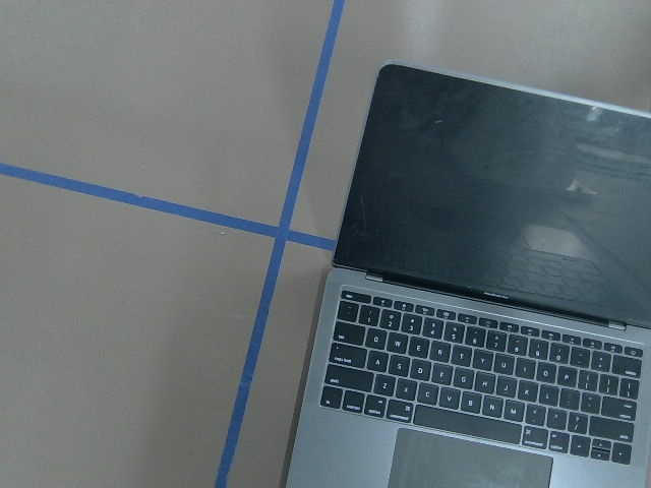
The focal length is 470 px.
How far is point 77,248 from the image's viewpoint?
0.42 meters

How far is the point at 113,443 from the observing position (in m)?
0.41

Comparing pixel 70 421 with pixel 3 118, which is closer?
pixel 70 421

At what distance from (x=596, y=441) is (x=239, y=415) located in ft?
1.03

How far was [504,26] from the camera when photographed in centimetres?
46.1

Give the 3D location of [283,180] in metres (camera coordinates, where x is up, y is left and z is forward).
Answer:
(0.061, 0.039, 0.438)

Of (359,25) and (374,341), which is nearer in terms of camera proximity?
(374,341)

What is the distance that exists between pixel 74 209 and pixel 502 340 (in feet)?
1.32

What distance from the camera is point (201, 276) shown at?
1.397 feet

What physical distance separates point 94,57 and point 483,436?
19.54 inches

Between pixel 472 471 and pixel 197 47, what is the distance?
459mm

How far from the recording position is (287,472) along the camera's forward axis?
0.41 m

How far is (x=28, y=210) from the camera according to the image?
16.78 inches

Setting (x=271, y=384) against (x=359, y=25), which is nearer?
(x=271, y=384)

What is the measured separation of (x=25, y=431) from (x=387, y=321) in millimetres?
328

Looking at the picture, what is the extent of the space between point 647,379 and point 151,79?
53.1 centimetres

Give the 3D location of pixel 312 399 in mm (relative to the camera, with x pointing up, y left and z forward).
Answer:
(-133, 11, 411)

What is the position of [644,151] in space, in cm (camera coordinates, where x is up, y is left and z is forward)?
(5.6, -18.9, 27.8)

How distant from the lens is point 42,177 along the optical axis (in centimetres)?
43.0

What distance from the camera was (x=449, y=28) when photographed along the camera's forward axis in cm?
46.0

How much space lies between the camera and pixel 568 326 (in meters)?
0.42
